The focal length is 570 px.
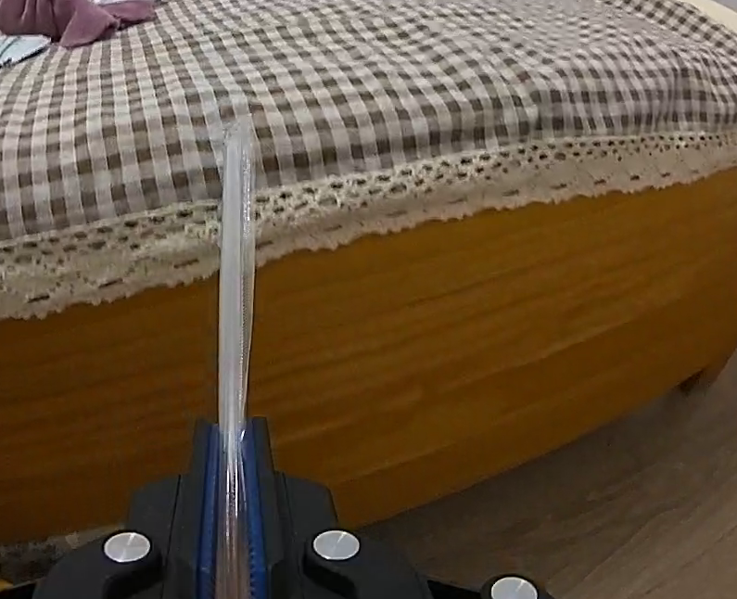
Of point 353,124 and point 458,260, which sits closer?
point 353,124

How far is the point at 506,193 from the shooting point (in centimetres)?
27.5

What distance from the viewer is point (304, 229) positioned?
0.24 meters

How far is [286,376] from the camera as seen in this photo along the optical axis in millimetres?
299

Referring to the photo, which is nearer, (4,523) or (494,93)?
(494,93)

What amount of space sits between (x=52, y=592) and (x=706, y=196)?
43.3 centimetres

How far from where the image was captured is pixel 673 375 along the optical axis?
58.5cm

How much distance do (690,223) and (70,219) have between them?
39.8 centimetres

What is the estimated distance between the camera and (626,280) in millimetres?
382

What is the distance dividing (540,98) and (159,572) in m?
0.26

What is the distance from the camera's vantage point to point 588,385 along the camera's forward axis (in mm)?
478

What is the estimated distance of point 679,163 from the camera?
320 mm

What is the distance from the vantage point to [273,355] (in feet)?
0.93

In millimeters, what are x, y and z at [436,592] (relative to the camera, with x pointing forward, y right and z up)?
(76, 12, -42)

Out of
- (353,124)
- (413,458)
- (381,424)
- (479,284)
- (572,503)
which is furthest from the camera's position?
(572,503)

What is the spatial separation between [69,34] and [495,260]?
31.5 cm

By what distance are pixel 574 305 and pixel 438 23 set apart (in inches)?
7.92

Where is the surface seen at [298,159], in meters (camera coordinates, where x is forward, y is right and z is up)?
(0.230, -0.028, 0.058)

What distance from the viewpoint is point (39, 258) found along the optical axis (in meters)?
0.20

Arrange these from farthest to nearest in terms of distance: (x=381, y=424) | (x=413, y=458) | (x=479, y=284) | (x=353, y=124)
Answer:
(x=413, y=458), (x=381, y=424), (x=479, y=284), (x=353, y=124)

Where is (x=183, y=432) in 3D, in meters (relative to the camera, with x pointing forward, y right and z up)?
(0.299, -0.101, -0.075)

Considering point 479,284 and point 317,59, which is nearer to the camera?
point 317,59

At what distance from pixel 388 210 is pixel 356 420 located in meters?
0.16
